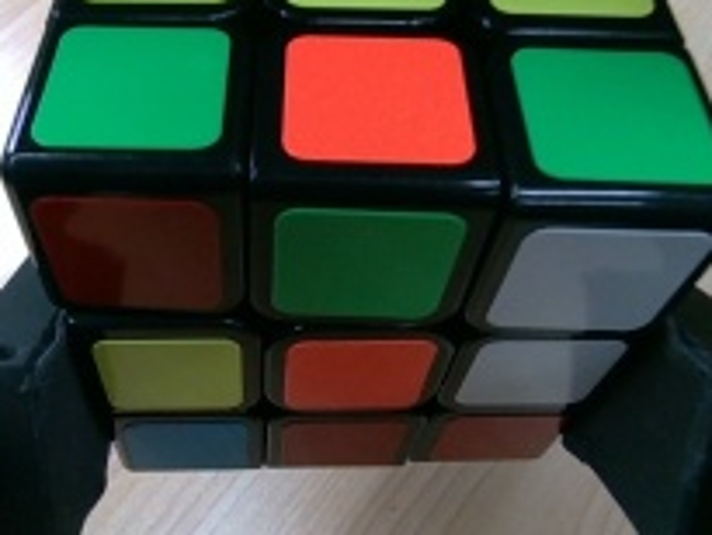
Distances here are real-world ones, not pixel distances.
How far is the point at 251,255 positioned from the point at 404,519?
4.63 inches

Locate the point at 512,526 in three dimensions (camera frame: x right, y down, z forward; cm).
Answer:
(3.2, 5.4, 16.1)

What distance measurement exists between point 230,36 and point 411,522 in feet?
0.416

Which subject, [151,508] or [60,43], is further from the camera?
[151,508]

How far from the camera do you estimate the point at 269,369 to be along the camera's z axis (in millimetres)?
76

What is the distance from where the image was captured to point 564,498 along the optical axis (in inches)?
6.42

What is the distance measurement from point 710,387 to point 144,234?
49 millimetres

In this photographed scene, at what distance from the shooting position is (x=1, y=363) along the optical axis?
0.064 meters

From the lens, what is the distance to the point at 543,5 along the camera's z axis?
0.221 feet

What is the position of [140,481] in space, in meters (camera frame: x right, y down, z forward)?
(-0.052, 0.051, 0.175)

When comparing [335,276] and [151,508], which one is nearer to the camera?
[335,276]

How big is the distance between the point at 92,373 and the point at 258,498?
10.3 centimetres

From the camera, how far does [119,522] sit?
0.556ft

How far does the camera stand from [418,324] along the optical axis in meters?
0.070

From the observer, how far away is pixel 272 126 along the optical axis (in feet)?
0.189

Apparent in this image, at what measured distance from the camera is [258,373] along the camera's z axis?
0.077m

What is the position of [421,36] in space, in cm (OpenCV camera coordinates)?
(0.5, -1.9, 6.5)

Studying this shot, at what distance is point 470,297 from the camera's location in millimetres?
66

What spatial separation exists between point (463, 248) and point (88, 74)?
0.107 feet

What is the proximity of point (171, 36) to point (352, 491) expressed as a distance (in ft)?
0.421
